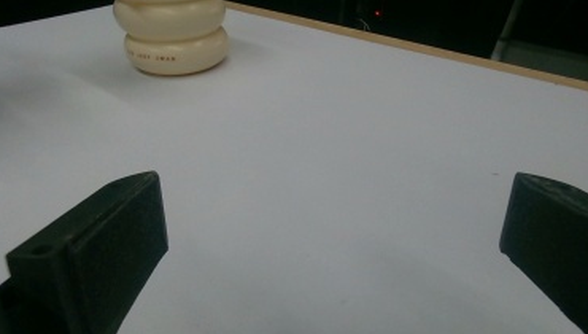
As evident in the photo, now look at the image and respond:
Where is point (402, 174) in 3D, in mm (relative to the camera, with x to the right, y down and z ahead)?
(70, 5, 219)

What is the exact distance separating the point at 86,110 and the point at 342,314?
0.258m

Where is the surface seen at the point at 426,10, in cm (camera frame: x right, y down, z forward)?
(61.9, -72.8, 159.7)

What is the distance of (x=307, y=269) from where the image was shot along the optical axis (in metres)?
0.162

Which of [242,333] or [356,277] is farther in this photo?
[356,277]

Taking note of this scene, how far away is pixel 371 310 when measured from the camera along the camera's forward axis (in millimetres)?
145

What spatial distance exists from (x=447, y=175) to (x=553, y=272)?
0.154 metres

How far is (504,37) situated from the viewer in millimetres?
1387

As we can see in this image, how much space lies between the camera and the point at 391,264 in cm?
16.4

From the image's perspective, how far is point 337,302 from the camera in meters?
0.148

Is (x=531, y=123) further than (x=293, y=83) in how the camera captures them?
No

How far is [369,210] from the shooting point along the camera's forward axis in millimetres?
193

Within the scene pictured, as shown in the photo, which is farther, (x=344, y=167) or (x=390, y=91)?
(x=390, y=91)

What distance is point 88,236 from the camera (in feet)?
0.201

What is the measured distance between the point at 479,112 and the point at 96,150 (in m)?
0.295

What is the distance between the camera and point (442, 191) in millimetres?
205

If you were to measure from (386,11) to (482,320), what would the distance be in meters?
1.965
